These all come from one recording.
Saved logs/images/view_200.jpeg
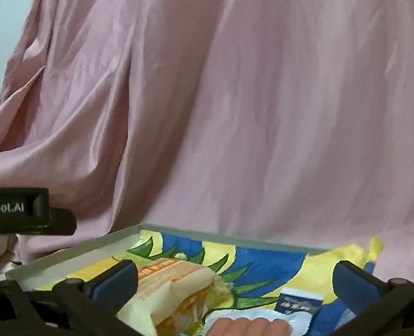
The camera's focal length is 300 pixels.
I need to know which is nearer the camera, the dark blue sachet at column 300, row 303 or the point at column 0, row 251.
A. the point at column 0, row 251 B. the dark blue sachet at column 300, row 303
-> B
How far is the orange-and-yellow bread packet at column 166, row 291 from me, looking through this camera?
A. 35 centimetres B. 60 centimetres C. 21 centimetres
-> C
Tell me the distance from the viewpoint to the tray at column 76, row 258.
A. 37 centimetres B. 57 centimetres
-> A
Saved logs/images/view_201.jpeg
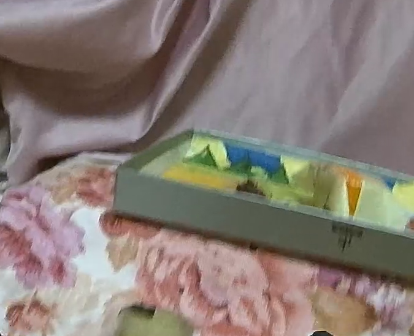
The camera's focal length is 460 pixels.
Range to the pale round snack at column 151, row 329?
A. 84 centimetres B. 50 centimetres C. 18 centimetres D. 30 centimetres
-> D
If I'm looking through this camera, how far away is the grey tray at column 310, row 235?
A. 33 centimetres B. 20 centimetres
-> A
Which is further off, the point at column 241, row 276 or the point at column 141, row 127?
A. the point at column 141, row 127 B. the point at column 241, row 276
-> A
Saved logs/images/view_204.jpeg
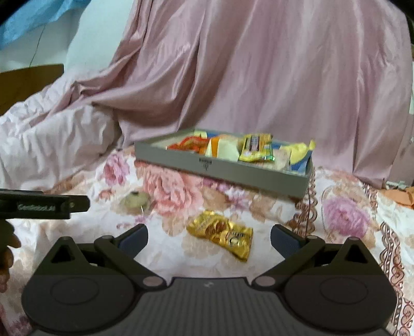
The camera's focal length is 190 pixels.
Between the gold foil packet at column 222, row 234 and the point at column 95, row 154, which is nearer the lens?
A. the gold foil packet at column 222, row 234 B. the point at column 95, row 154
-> A
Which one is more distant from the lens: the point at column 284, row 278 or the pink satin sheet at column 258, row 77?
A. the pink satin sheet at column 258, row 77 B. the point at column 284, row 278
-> A
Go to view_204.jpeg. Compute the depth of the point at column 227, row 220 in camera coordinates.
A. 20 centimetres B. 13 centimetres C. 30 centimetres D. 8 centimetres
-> C
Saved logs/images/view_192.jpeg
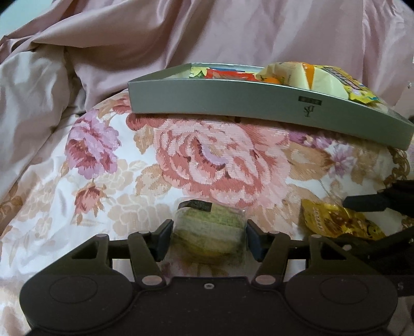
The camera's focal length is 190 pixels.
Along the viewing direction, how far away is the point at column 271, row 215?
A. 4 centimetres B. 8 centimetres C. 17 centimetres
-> C
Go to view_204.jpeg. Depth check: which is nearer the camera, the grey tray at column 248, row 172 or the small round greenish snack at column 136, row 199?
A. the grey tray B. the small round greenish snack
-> A
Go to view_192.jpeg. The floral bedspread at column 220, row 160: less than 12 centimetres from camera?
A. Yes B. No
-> B
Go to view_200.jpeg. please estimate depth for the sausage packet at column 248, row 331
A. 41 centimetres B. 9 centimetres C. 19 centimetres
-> C
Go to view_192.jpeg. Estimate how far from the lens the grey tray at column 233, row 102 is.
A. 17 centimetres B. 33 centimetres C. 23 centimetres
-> A
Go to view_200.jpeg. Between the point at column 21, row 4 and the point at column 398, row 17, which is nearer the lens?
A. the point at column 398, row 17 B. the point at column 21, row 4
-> A
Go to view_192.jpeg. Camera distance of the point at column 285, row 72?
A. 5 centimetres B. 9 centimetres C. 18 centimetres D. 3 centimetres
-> C
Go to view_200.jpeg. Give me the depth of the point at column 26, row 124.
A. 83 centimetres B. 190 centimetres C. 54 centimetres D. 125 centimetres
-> C
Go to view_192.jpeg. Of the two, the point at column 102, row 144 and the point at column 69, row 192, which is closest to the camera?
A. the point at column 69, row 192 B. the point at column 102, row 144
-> A
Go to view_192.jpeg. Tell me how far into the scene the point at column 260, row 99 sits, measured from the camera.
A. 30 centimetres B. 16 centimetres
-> B
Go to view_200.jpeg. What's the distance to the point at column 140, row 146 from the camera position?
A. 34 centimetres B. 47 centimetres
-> B
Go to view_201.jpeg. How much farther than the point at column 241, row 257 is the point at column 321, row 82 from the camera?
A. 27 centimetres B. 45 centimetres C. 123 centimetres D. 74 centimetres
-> A
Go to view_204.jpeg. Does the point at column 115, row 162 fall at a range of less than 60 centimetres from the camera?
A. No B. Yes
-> B
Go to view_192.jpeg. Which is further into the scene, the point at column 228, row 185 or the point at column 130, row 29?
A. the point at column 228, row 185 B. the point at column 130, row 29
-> B
